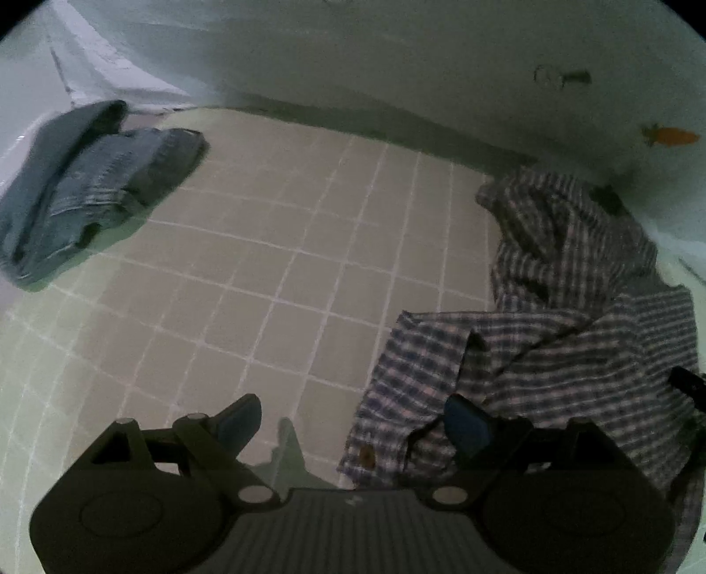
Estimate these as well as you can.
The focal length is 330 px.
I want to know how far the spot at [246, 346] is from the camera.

Around 20.5 centimetres

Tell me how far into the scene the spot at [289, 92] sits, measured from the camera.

Around 30.5 centimetres

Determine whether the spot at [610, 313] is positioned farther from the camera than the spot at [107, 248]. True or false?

False

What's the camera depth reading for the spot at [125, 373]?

Around 18.5 centimetres

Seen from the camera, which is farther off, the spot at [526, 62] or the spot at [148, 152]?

The spot at [148, 152]

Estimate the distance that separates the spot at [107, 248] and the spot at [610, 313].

Around 40.7 centimetres

